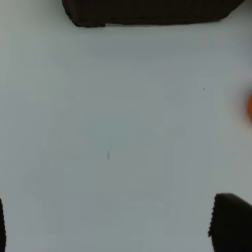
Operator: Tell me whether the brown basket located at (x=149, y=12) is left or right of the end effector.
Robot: Right.
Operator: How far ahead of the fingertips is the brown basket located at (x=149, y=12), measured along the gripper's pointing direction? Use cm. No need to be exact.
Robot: 37 cm.
